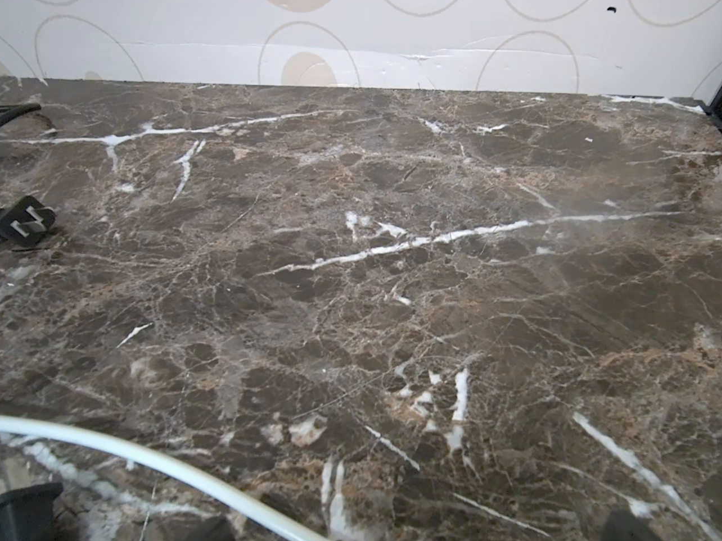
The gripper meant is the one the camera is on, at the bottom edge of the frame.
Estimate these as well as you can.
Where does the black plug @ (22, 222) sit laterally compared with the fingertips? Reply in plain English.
Roughly 9.5 in left.
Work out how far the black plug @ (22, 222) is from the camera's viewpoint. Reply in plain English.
Maybe 9.0 in.
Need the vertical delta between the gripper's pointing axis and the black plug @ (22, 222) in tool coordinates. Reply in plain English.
The black plug @ (22, 222) is 1.4 in up.
